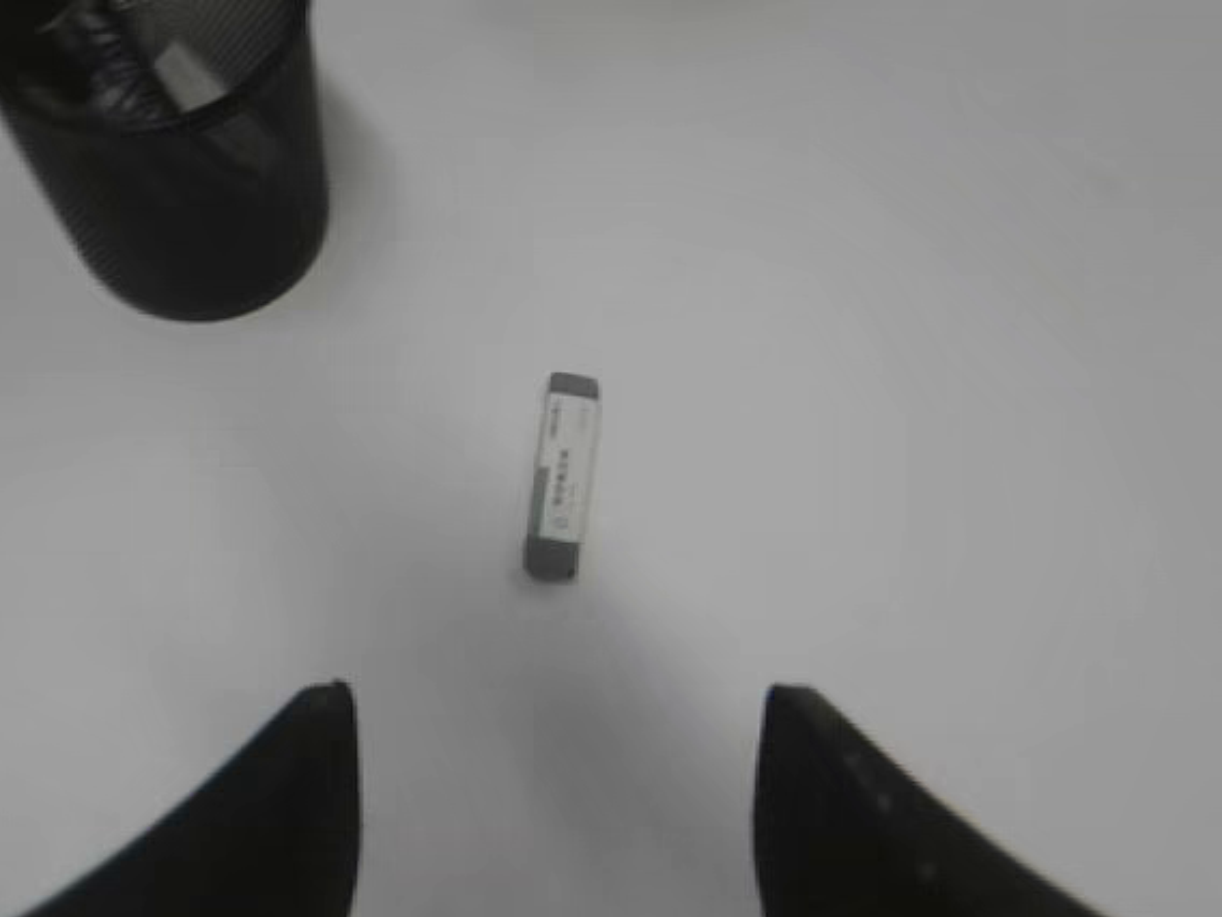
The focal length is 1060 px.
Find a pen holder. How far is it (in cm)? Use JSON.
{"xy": [196, 209], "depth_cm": 27.0}
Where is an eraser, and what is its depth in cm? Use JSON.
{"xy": [569, 440], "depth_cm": 31.4}
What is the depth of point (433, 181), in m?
0.345
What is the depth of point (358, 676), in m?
0.298
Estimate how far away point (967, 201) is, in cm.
37.0
